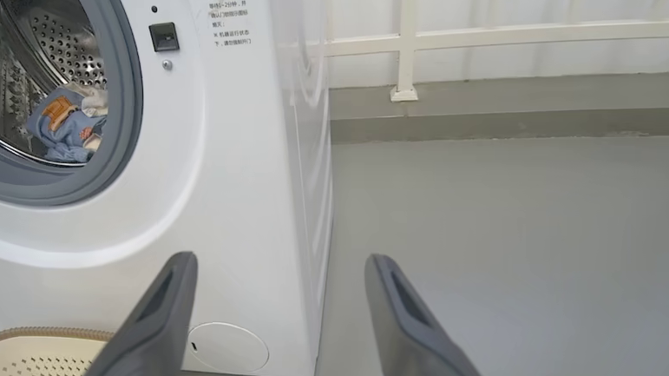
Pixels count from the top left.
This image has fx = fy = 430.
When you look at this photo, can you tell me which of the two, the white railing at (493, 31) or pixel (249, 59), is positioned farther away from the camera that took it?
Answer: the white railing at (493, 31)
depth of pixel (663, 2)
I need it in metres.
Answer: approximately 1.052m
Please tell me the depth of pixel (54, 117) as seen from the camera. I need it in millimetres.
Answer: approximately 490mm
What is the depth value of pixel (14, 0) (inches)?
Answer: approximately 22.8in
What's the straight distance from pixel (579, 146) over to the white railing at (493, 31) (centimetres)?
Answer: approximately 34.1cm
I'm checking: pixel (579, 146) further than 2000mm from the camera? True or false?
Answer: false
